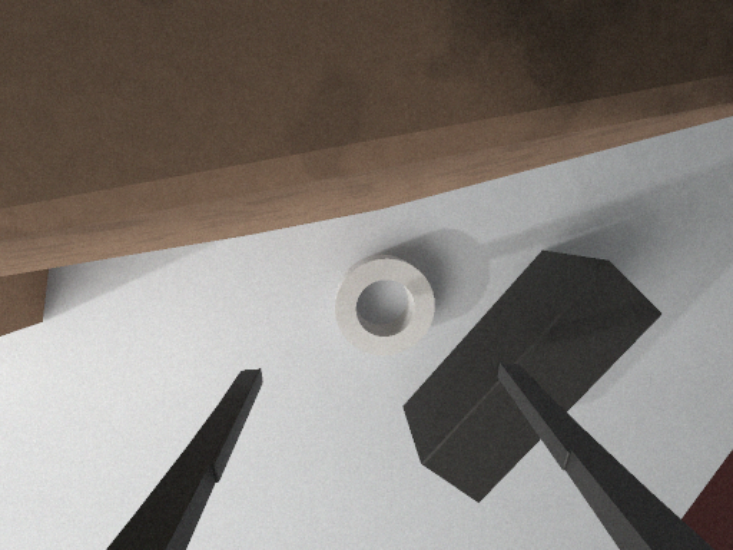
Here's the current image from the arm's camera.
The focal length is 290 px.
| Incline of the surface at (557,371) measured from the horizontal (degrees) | 0° |
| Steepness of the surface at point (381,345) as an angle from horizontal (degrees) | 0° |
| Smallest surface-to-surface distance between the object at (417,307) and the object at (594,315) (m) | 0.030 meters |
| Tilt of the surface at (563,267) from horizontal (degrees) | 90° |
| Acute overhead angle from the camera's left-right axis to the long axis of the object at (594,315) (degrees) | 50° |
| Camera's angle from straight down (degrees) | 12° |
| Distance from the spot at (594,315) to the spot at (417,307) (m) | 0.082 meters |
